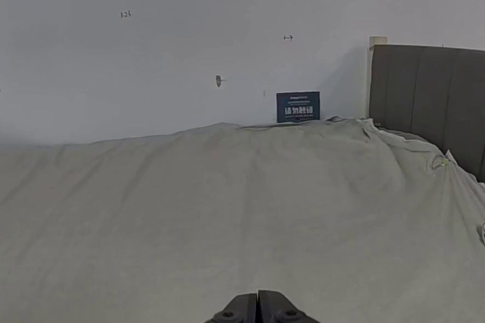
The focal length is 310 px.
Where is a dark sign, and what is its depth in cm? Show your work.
Pixel: (293, 105)
Opposite edges: (277, 107), (319, 106)
Size in the image = √((319 - 277)² + (107 - 106)²) = 42 px
Real size ≈ 17.3 cm
Depth = focal length × real size / size in the image = 310 × 17.3 / 42 = 127.7 cm
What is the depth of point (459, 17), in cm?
118.6
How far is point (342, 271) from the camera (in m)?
0.402
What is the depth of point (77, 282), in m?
0.376
